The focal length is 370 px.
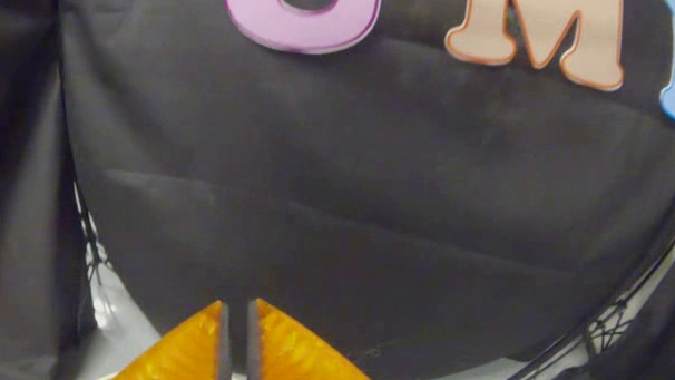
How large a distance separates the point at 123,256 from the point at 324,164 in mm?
546

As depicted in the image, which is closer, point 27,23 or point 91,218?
point 27,23

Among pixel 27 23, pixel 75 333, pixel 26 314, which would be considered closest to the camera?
pixel 27 23

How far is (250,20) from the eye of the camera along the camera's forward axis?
49.2 cm

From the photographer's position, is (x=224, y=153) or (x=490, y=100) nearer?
(x=490, y=100)

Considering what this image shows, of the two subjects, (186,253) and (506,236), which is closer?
(506,236)

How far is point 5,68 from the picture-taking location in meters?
0.368

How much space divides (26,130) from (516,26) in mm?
877

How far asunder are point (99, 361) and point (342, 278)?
0.813 m

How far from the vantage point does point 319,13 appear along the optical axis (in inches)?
18.99

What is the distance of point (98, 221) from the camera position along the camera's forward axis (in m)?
0.662

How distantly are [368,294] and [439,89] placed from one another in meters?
0.441

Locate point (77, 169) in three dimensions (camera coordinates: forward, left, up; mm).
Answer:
(596, 538, 39)

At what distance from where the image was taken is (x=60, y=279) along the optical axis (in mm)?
610

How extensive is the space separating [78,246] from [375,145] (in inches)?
28.33

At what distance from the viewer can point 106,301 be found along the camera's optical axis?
2.765 ft

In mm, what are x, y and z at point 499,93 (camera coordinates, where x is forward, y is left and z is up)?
(495, -262, 157)

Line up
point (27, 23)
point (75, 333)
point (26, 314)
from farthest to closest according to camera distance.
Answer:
point (75, 333), point (26, 314), point (27, 23)

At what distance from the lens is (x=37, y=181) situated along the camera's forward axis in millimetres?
505

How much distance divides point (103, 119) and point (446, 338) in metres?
0.888

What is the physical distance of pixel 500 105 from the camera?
0.504 m

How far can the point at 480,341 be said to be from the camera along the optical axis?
71.2cm

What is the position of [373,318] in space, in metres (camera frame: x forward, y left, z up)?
(0.705, -0.090, -0.302)
